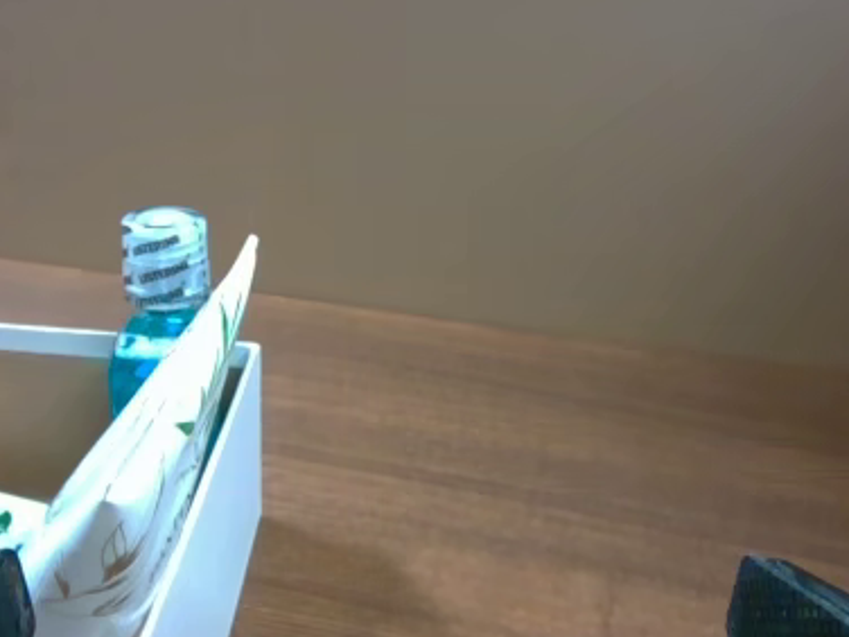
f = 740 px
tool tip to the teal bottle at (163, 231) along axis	0.18 m
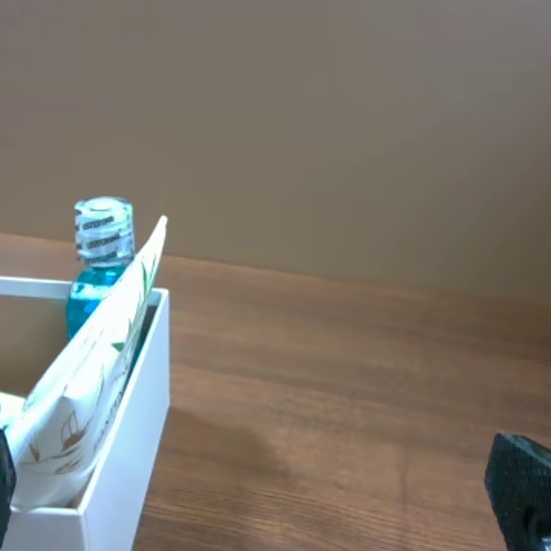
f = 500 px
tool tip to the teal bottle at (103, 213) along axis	0.18 m
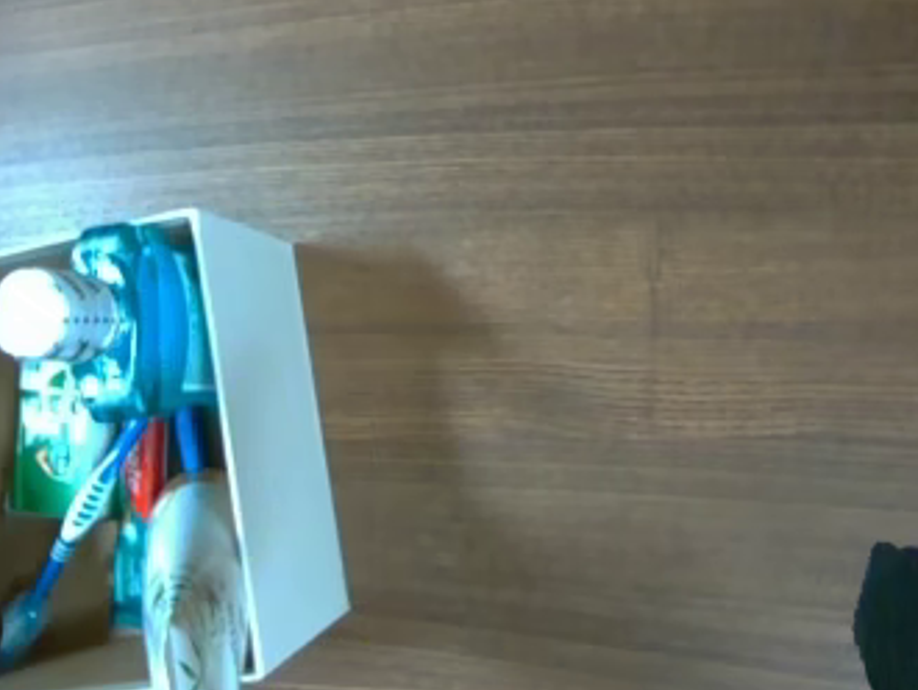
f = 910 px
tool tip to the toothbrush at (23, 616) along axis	0.26 m
